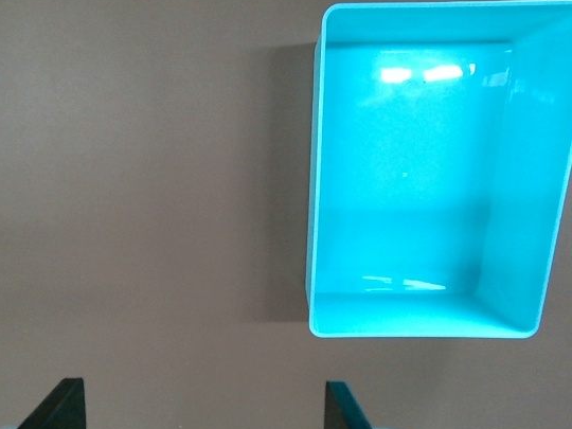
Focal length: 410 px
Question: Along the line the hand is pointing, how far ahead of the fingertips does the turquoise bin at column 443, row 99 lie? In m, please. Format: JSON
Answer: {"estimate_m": 0.321}

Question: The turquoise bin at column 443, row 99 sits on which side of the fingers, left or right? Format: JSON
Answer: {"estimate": "right"}

